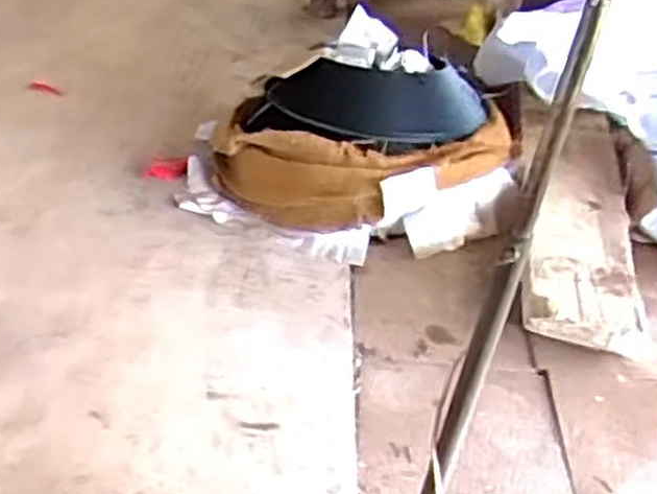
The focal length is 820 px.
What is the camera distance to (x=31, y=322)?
1293 millimetres

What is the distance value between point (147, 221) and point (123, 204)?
82 mm

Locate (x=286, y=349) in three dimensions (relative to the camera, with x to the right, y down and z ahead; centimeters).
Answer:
(-6.6, 16.1, 128.2)

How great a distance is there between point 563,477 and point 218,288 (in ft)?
2.063

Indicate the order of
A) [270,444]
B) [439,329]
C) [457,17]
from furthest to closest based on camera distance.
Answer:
[457,17] → [439,329] → [270,444]

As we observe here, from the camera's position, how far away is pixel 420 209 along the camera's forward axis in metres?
1.502

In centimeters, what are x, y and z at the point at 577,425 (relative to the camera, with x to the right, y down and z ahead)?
(36.7, 26.4, 122.1)

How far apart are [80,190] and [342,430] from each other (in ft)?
2.501

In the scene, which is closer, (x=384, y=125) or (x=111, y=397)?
(x=111, y=397)

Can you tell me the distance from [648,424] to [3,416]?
3.064 feet

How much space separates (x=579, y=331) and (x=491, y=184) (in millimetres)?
374

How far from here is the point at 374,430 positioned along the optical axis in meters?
1.188

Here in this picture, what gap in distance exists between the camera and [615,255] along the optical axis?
4.683 feet

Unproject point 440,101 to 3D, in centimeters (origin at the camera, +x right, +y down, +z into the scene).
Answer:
(22.7, -29.4, 165.7)

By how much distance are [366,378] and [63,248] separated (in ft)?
1.994

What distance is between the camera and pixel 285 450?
3.725ft

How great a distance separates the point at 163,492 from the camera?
107.1 cm

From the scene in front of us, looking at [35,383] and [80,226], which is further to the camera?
[80,226]

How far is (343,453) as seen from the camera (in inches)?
44.63

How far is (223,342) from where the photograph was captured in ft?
4.264

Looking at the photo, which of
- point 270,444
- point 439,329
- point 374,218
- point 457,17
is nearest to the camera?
point 270,444

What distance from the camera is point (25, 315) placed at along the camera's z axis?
131.1cm
